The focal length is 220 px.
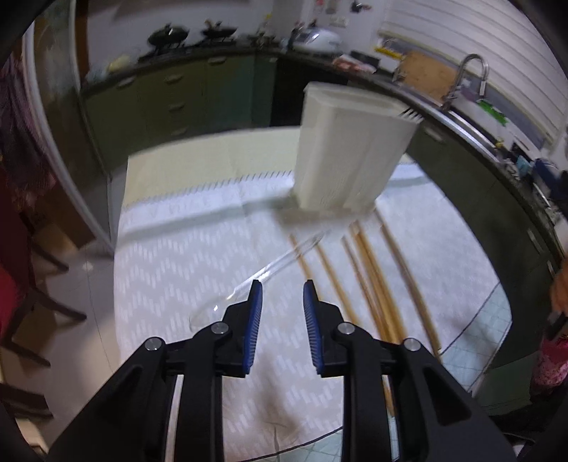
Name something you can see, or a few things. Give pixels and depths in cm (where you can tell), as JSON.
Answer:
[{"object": "white utensil caddy", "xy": [351, 156], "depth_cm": 23.5}, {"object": "white tablecloth", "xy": [178, 270], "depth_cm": 22.8}, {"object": "clear plastic spoon", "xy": [249, 281]}]

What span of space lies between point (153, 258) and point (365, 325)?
0.845ft

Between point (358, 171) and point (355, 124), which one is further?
point (358, 171)

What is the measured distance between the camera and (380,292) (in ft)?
0.773

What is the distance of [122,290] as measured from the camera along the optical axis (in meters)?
0.201

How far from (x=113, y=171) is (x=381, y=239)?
5.966 feet

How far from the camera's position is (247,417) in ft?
0.478

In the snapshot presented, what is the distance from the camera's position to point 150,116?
1167 millimetres

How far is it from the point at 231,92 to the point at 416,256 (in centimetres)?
171.5

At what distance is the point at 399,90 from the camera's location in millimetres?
735

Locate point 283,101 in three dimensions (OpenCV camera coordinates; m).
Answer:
(0.010, -0.908, 1.304)

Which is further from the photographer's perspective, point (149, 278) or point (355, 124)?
point (149, 278)

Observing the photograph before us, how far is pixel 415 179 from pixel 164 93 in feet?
5.067

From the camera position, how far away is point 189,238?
0.837 feet

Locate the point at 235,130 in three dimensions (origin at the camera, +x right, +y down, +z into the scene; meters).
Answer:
(-0.410, -0.916, 1.758)

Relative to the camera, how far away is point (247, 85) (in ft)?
4.723

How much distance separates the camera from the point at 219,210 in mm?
288

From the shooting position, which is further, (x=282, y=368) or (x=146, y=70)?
(x=146, y=70)
